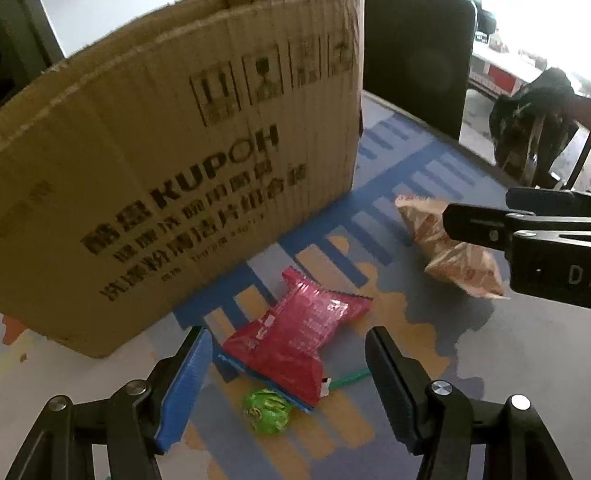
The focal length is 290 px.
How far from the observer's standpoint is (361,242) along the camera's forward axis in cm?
19.7

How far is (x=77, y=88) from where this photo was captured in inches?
2.46

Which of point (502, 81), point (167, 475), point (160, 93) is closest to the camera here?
point (160, 93)

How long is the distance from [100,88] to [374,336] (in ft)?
0.425

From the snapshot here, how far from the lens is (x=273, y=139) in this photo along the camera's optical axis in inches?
5.22

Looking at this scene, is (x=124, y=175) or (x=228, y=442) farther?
(x=228, y=442)

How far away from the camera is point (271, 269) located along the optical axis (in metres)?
0.192

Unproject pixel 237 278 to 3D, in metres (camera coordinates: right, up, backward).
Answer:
(-0.039, -0.025, -0.190)

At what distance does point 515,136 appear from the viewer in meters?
0.369

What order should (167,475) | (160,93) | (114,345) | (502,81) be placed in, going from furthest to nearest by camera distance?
(502,81) > (114,345) > (167,475) > (160,93)

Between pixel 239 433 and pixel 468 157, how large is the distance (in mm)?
294

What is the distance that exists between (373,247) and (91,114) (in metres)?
0.178

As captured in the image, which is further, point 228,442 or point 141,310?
point 141,310

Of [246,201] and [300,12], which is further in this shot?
[246,201]

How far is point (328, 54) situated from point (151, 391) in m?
0.149

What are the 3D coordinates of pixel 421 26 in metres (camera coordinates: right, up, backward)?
(0.263, 0.449, -0.442)

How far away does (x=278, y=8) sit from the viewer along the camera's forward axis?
84 millimetres

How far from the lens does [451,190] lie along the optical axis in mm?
217

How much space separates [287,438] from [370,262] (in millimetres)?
121

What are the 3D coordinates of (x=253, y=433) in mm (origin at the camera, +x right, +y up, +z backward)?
(-23, -107, -133)

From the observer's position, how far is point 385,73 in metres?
0.561

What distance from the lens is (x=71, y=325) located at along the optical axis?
4.79 inches

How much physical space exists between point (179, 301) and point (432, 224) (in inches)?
6.63
